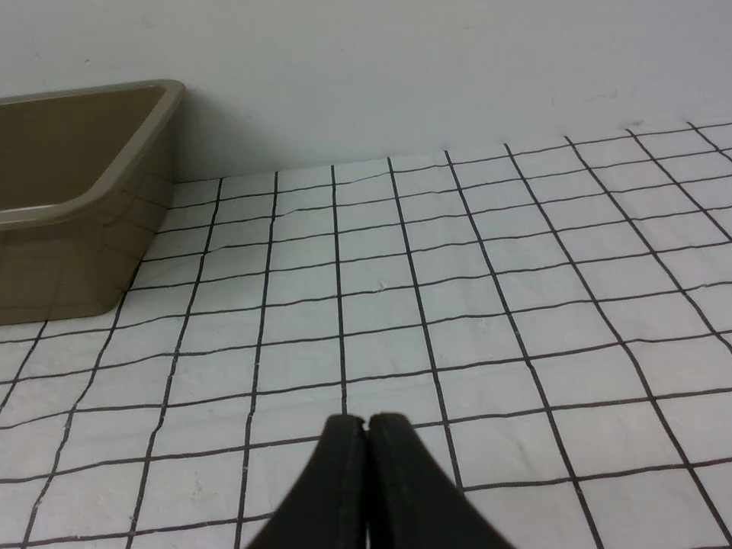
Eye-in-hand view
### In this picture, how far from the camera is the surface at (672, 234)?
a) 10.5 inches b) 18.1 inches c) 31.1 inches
b) 18.1 inches

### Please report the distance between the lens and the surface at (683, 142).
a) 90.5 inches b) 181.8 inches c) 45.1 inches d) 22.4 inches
d) 22.4 inches

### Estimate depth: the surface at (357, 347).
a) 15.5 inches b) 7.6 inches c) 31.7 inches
a) 15.5 inches

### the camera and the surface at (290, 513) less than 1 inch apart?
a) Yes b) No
b) No

